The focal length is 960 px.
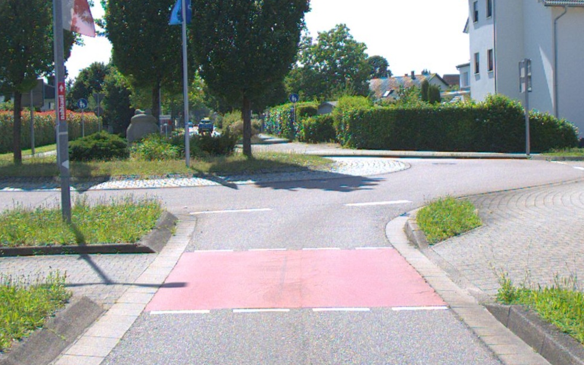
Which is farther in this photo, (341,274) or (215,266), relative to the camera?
(215,266)

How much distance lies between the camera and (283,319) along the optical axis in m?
7.94

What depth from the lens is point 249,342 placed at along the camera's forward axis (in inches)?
280

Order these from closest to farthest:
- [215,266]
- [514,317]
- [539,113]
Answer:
1. [514,317]
2. [215,266]
3. [539,113]

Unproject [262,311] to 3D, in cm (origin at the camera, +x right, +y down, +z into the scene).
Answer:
(-24, 104, 816)

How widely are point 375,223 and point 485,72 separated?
39079 millimetres

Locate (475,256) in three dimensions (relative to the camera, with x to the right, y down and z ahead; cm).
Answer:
(220, 84, 1146)

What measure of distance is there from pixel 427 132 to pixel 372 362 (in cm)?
3889

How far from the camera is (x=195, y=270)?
10800 mm

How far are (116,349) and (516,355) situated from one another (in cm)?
289

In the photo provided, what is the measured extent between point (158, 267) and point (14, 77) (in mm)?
18746

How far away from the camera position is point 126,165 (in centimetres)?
2645

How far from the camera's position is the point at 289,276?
405 inches

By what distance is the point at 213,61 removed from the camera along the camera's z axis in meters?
28.0

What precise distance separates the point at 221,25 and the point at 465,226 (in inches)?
591

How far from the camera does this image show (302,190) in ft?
70.0

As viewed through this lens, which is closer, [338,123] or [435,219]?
[435,219]

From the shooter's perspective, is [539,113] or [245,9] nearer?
[245,9]

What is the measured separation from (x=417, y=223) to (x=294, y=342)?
7.46 m

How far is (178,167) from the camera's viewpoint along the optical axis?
2581 centimetres

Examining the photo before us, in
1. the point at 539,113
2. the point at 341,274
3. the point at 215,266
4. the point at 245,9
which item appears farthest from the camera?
the point at 539,113

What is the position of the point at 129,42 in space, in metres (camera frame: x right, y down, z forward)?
(-5.74, -4.71, 33.71)

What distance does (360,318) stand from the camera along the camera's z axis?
794 cm
